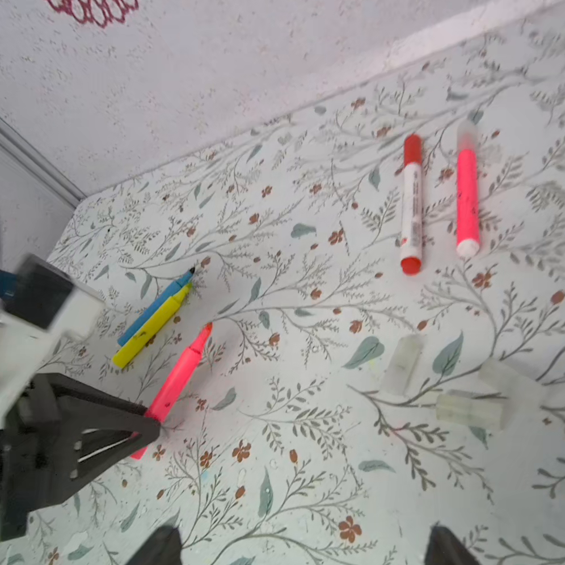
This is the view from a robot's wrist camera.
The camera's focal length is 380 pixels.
**Across the image, toward the pink pen at <184, 370>, which way does the red cap at <410, 140> need to go? Left or right?**
left

**In comparison with the red cap at <410, 140>, is the blue plastic marker pen at <180, 282> positioned left or right in the photo?**
left

**If someone slid the red cap at <410, 140> over to the pink pen at <184, 370>, would it travel up or down in the frame?**
down

**Assuming the blue plastic marker pen at <180, 282> stays put, should the pink pen at <184, 370> be carried down or up in the picture to reach it?**
up

**With a forward move of 50 centimetres, do the fingertips end up short of where they'd be level with the red cap at <410, 140>? Yes or no?**
No.

